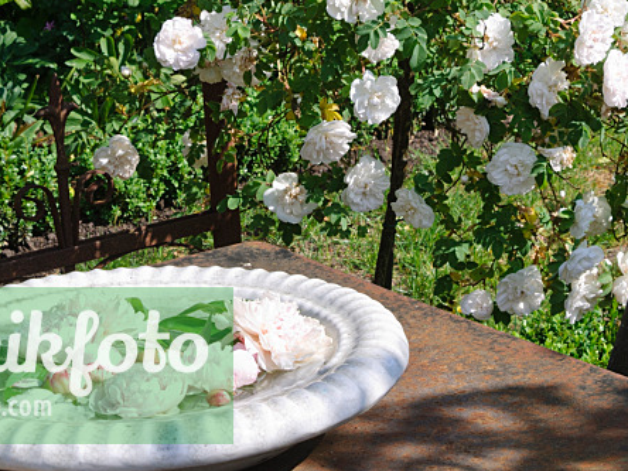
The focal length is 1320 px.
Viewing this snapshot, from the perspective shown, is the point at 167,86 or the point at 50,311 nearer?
the point at 50,311

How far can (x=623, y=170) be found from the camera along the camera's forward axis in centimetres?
277

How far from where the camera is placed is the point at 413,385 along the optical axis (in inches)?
66.9

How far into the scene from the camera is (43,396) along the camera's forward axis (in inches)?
59.3

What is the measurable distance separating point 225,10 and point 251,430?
1.40 meters

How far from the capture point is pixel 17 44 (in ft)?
16.7

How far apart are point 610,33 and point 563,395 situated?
1000mm

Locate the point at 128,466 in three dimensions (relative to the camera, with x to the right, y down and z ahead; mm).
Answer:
(-185, 230, 1353)

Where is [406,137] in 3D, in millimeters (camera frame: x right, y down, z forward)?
(215, -226, 3061)

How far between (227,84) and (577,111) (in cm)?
74

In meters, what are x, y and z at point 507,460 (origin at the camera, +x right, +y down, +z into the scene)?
(0.22, 0.25, 1.50)

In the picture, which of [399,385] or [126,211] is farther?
[126,211]

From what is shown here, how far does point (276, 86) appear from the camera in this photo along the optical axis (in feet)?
8.71

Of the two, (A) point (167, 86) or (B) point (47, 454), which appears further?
(A) point (167, 86)

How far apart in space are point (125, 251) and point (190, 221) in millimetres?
150

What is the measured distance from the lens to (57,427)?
141cm

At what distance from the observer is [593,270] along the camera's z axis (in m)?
2.68

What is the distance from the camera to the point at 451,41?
2526mm

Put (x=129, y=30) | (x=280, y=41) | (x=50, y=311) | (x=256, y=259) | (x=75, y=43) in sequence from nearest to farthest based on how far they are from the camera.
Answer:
1. (x=50, y=311)
2. (x=256, y=259)
3. (x=280, y=41)
4. (x=129, y=30)
5. (x=75, y=43)

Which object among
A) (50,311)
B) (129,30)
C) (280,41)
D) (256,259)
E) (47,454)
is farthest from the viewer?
(129,30)

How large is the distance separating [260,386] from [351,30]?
46.9 inches

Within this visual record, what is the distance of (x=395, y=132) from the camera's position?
10.1 feet

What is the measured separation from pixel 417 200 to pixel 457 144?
5.7 inches
